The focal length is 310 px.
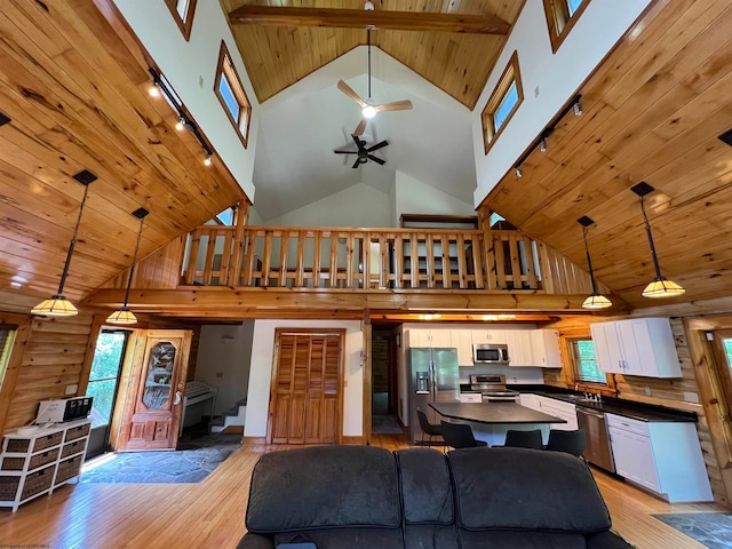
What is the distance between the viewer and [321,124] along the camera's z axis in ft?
19.8

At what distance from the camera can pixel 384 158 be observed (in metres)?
7.11

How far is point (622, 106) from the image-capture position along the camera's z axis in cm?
238

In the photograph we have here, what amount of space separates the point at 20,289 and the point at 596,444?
7.36 metres

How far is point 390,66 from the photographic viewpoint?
5289 mm

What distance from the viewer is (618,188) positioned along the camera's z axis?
9.74 feet

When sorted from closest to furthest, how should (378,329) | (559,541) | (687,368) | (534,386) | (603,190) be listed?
1. (559,541)
2. (603,190)
3. (687,368)
4. (534,386)
5. (378,329)

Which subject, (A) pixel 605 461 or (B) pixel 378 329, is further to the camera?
(B) pixel 378 329

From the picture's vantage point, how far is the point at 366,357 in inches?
189

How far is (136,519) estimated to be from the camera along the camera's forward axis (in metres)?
3.12

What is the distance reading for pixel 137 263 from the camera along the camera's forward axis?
4035 mm

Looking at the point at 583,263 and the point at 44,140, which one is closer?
the point at 44,140

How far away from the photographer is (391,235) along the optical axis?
4480mm

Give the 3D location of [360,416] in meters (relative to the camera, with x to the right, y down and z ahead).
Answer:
(-0.09, 2.60, 5.67)

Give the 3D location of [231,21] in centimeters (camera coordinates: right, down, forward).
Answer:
(-166, -314, 385)

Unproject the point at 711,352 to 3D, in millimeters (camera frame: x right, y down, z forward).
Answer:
(4024, 911, 3617)

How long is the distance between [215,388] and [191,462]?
9.25 ft

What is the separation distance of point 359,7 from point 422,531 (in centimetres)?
568

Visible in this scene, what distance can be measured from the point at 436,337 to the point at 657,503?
3484 mm

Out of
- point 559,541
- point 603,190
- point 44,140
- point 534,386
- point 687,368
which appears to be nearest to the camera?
point 559,541

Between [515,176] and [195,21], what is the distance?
3.76 metres

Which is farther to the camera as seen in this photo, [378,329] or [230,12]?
[378,329]

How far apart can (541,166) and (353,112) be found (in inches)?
153
